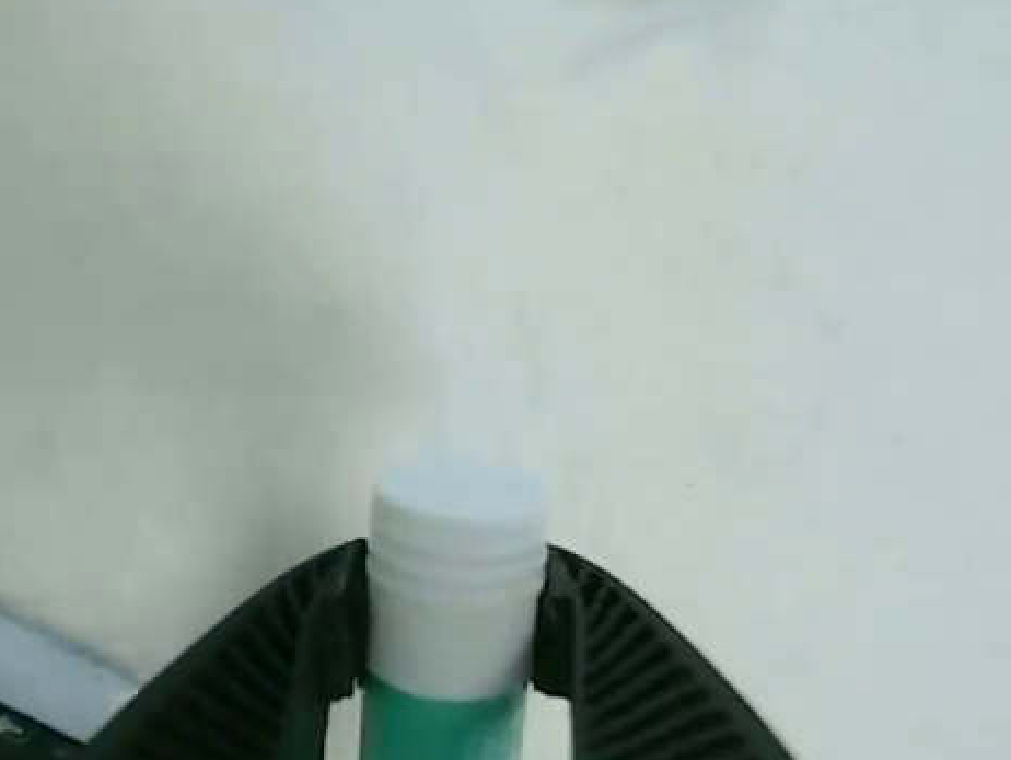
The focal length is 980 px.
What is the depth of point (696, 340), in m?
0.179
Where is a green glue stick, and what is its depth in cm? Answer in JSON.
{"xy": [456, 568], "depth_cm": 12.2}
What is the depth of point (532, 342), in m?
0.178
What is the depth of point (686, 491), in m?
0.186
